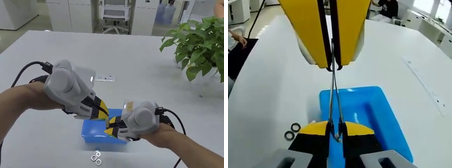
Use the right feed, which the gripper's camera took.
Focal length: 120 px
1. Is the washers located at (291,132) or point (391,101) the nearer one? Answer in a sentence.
Looking at the washers located at (291,132) and point (391,101), the camera sits closer to the washers located at (291,132).
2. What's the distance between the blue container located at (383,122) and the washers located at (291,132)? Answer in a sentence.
The washers located at (291,132) lie at a distance from the blue container located at (383,122) of about 17.0 cm.
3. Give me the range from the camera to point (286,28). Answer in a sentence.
The camera sees point (286,28) at a depth of 46.8 cm.
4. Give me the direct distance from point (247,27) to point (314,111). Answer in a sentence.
As the crow flies, point (247,27) to point (314,111) is 300.8 cm.
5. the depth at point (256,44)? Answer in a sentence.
In this image, the depth of point (256,44) is roughly 35.3 cm.
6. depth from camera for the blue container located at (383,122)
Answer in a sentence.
The distance from the camera to the blue container located at (383,122) comes out to 21.3 cm.
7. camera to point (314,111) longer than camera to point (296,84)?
no
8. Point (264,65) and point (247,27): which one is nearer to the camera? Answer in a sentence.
Between point (264,65) and point (247,27), the one more in the foreground is point (264,65).
